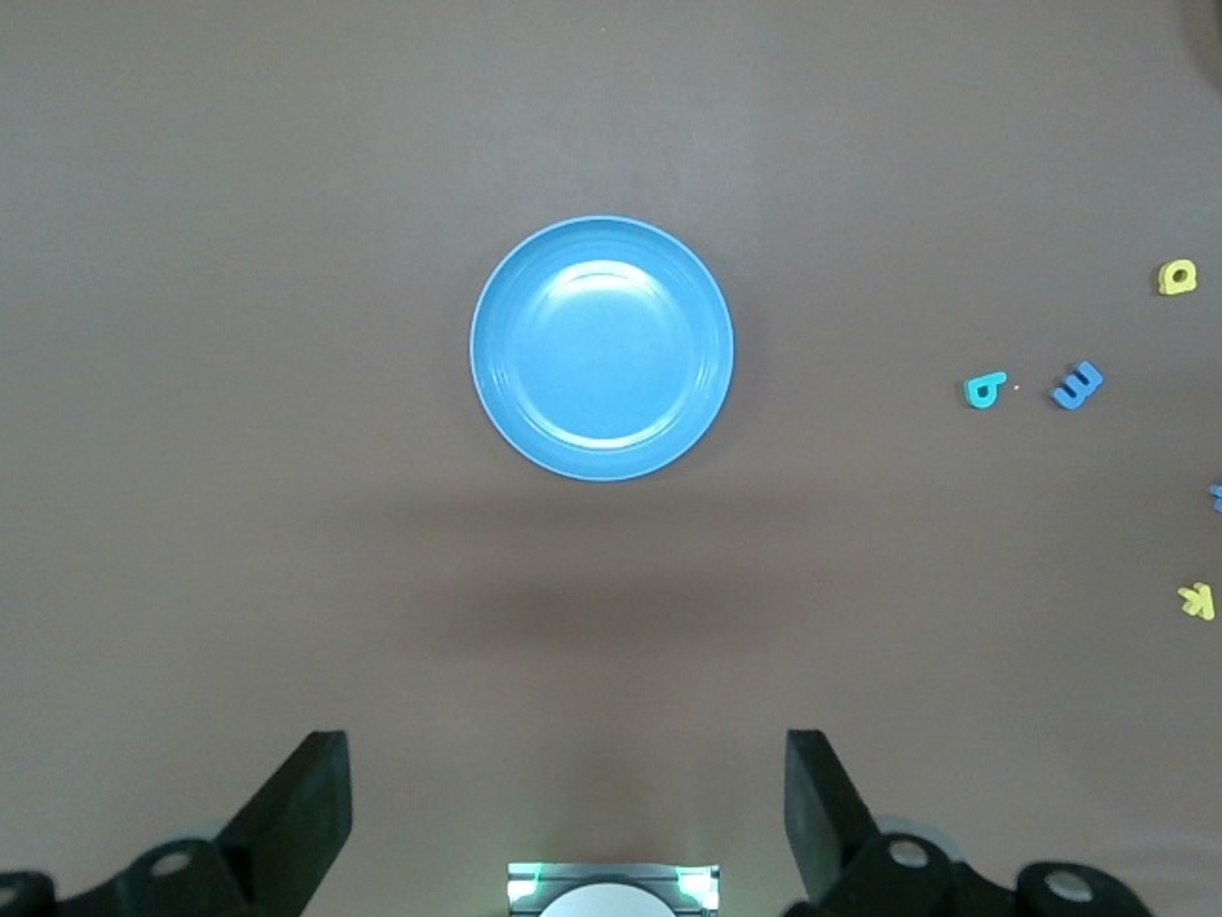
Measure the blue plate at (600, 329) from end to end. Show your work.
Real span ~ 19.7 cm
Edge pixels: (601, 216), (601, 480)
Apparent span = 480 - 216 = 264 px
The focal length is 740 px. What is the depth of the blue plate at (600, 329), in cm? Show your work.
Depth = focal length * real span / apparent span = 740 * 19.7 / 264 = 55.2 cm
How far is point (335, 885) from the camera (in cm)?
67.5
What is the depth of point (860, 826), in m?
0.114
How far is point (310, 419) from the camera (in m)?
0.587
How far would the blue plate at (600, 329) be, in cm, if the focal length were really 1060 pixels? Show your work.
Depth = focal length * real span / apparent span = 1060 * 19.7 / 264 = 79.1 cm
